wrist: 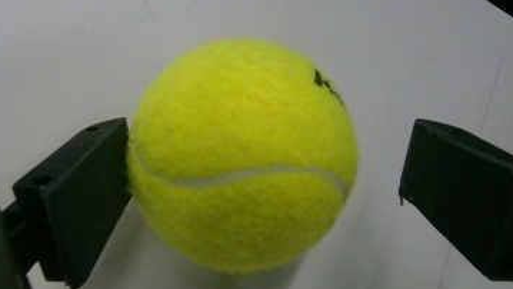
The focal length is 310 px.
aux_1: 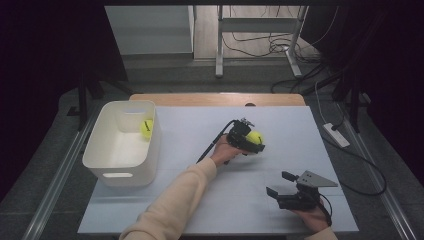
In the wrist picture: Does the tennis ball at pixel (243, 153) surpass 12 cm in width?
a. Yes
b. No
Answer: b.
